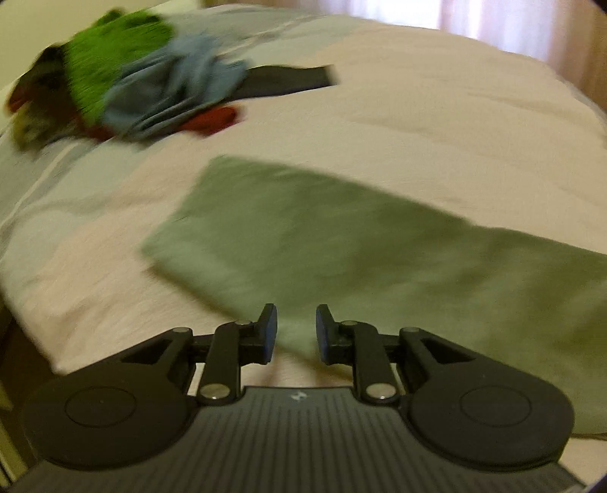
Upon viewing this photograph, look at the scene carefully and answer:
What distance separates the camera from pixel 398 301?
0.20m

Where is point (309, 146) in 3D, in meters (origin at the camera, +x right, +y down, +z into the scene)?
(0.014, -0.132, 0.361)

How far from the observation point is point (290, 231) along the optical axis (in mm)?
248

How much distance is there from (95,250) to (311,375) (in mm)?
292

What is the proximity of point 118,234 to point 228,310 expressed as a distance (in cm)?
19.5

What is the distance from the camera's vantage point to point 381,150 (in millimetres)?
345

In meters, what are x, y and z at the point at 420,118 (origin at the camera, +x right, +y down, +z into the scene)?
(0.197, -0.205, 0.395)

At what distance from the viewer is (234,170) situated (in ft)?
0.96

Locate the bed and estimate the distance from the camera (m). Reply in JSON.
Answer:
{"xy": [436, 124], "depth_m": 0.379}

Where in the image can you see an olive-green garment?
[341,242]

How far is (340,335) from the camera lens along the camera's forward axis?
10.3 centimetres

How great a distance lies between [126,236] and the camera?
0.962 ft

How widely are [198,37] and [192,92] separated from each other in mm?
220

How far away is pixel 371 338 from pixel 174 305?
0.653 ft

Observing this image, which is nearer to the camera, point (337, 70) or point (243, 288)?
point (243, 288)

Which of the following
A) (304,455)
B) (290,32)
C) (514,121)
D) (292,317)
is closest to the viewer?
(304,455)

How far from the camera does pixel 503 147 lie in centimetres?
33.5

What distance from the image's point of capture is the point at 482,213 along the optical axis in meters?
0.26
